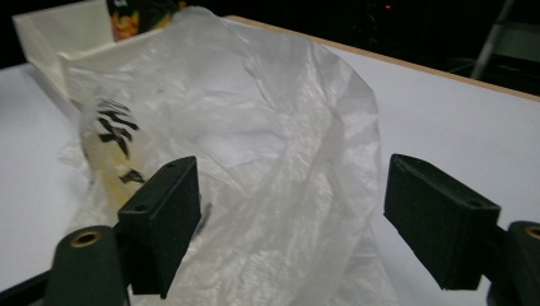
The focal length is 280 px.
- Quick one: depth of the surface at (516, 153), in centimetres?
- 25.7 cm.
- Pick the farther one: the surface at (530, 140) or the surface at (539, 207).
- The surface at (530, 140).
- camera to the surface at (475, 140) distance pls
Give it in centimetres.
- 27.3 cm.
